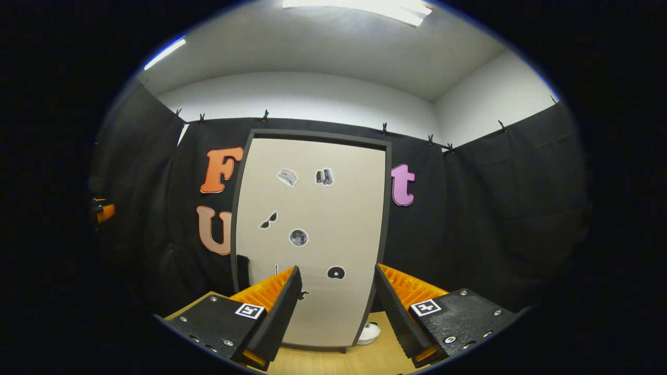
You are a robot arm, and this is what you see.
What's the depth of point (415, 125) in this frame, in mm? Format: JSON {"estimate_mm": 1274}
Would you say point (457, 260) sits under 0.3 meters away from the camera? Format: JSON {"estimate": false}
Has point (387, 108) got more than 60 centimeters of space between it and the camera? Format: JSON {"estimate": true}
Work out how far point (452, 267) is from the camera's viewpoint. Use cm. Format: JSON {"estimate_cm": 80.9}
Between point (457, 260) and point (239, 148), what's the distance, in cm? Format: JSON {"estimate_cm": 153.3}
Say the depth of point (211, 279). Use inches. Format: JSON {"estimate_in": 25.7}
